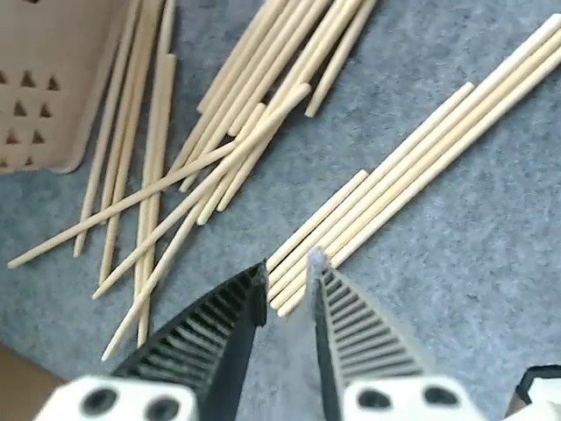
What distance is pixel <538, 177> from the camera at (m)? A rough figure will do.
0.18
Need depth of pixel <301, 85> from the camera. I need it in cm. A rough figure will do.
19
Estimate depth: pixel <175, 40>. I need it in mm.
223
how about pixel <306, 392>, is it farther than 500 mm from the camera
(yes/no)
No
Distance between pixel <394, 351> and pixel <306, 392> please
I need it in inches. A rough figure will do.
6
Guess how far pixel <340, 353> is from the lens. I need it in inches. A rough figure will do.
4
